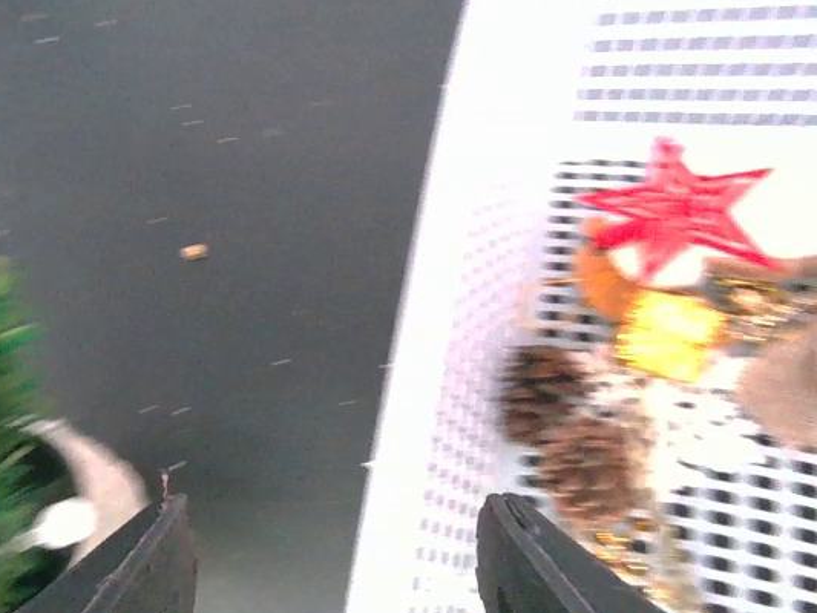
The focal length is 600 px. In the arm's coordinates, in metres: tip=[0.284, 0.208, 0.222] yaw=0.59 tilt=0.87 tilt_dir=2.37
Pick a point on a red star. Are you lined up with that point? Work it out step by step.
Red star: pixel (675, 209)
Spot straight below the gripper: (420, 546)
Offset right in the picture ≈ 0.125 m
Offset up in the picture ≈ 0.155 m
Picture right, in the arm's axes = (cos(yaw), sin(yaw)) = (cos(0.59), sin(0.59)) = (0.831, 0.556)
Picture up, in the arm's axes = (-sin(yaw), cos(yaw)) = (-0.556, 0.831)
Move = offset right × picture right + offset up × picture up = 0.125 × (0.831, 0.556) + 0.155 × (-0.556, 0.831) = (0.018, 0.198) m
Target = tip + move = (0.284, 0.208) + (0.018, 0.198) = (0.302, 0.406) m
Distance to move = √(0.018² + 0.198²) = 0.199 m
Lined up (within 0.02 m)? 0.199 ≥ 0.02, so no
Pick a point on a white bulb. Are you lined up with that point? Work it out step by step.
White bulb: pixel (69, 521)
Spot straight below the gripper: (420, 546)
Offset right in the picture ≈ -0.126 m
Offset up in the picture ≈ 0.007 m
Picture right, in the arm's axes = (cos(yaw), sin(yaw)) = (cos(0.59), sin(0.59)) = (0.831, 0.556)
Picture up, in the arm's axes = (-sin(yaw), cos(yaw)) = (-0.556, 0.831)
Move = offset right × picture right + offset up × picture up = -0.126 × (0.831, 0.556) + 0.007 × (-0.556, 0.831) = (-0.109, -0.064) m
Target = tip + move = (0.284, 0.208) + (-0.109, -0.064) = (0.175, 0.144) m
Distance to move = √((-0.109)² + (-0.064)²) = 0.126 m
Lined up (within 0.02 m)? 0.126 ≥ 0.02, so no
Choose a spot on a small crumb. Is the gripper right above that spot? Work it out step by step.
Small crumb: pixel (192, 253)
Spot straight below the gripper: (420, 546)
Offset right in the picture ≈ -0.149 m
Offset up in the picture ≈ 0.183 m
Picture right, in the arm's axes = (cos(yaw), sin(yaw)) = (cos(0.59), sin(0.59)) = (0.831, 0.556)
Picture up, in the arm's axes = (-sin(yaw), cos(yaw)) = (-0.556, 0.831)
Move = offset right × picture right + offset up × picture up = -0.149 × (0.831, 0.556) + 0.183 × (-0.556, 0.831) = (-0.226, 0.069) m
Target = tip + move = (0.284, 0.208) + (-0.226, 0.069) = (0.058, 0.277) m
Distance to move = √((-0.226)² + 0.069²) = 0.236 m
Lined up (within 0.02 m)? 0.236 ≥ 0.02, so no
